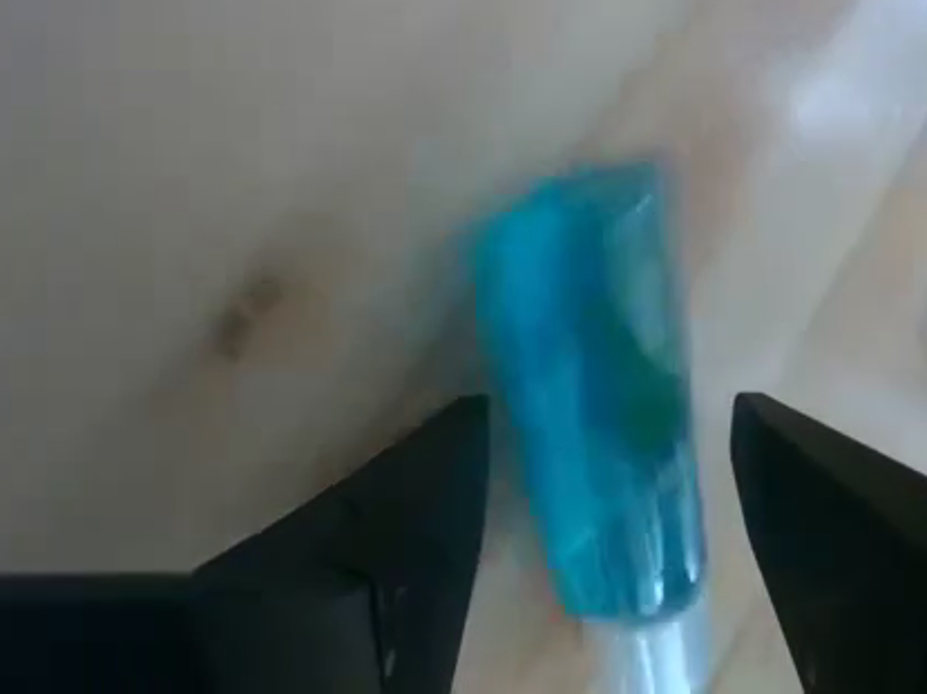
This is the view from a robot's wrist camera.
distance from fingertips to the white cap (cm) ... 7.4
